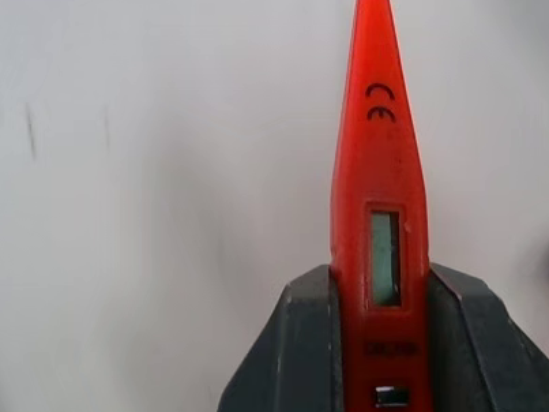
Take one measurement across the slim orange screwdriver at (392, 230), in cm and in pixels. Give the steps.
True size ≈ 1.6 cm
Opposite edges: (331, 233), (426, 229)
Apparent size = √((426 − 331)² + (233 − 229)²) = 95 px
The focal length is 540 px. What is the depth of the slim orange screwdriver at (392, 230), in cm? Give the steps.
Depth = focal length × true size / apparent size = 540 × 1.6 / 95 = 9.1 cm
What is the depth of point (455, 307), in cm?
7.7
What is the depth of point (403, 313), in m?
0.09
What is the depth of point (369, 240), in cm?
8.7
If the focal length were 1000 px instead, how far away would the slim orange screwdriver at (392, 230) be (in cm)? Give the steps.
Depth = focal length × true size / apparent size = 1000 × 1.6 / 95 = 16.8 cm
